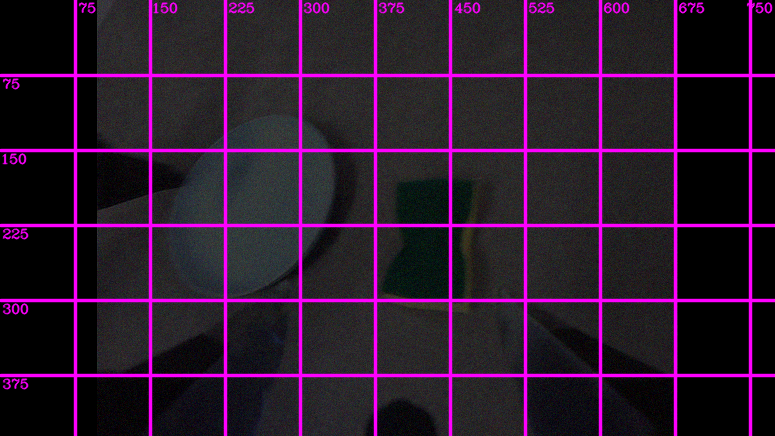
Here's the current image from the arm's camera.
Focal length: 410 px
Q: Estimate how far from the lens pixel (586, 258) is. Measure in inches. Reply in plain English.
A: The camera sees pixel (586, 258) at a depth of 11.9in.
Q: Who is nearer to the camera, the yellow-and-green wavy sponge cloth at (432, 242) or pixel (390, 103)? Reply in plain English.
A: Looking at the yellow-and-green wavy sponge cloth at (432, 242) and pixel (390, 103), what sits nearer the lens is the yellow-and-green wavy sponge cloth at (432, 242).
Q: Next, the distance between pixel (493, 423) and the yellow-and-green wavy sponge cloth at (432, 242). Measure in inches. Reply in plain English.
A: The estimated distance from the yellow-and-green wavy sponge cloth at (432, 242) to pixel (493, 423) is 5.2in.
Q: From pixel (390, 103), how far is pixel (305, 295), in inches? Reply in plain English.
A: A straight line from pixel (390, 103) to pixel (305, 295) would be 8.4in long.
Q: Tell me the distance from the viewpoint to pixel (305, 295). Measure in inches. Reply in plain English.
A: The photo places pixel (305, 295) at a depth of 14.9in.
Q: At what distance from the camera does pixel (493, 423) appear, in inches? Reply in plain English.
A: Pixel (493, 423) is at a depth of 11.2in.
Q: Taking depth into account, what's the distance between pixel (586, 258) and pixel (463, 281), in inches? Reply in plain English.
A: The distance separating pixel (586, 258) and pixel (463, 281) is roughly 3.6in.
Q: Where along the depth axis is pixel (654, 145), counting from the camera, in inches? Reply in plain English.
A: From the look of it, pixel (654, 145) is 12.3in from the camera.
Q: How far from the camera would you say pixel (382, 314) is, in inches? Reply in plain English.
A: Looking through the camera, pixel (382, 314) is about 13.6in away.
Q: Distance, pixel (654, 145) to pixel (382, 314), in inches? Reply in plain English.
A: The Euclidean distance from pixel (654, 145) to pixel (382, 314) measures 9.9in.
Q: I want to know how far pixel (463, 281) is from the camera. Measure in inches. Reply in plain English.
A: From the viewpoint of this photo, pixel (463, 281) is 11.9in away.
